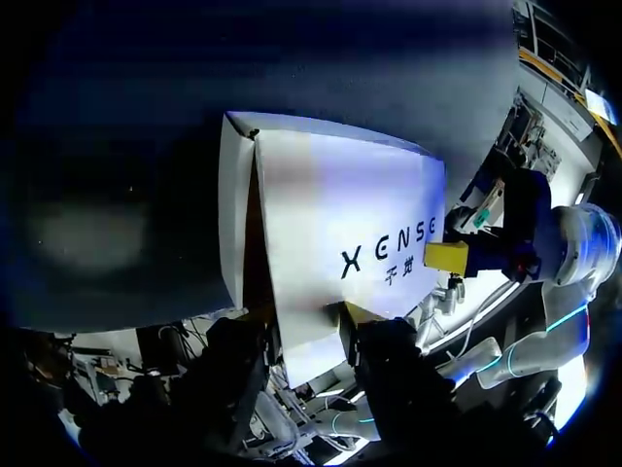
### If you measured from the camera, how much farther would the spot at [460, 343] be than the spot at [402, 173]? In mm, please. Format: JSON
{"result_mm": 3404}

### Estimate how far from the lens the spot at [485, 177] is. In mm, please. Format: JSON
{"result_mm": 2937}

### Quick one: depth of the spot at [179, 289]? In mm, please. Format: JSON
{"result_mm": 157}

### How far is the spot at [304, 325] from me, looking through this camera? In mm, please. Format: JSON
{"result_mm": 96}

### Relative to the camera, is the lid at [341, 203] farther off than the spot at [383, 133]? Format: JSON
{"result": false}

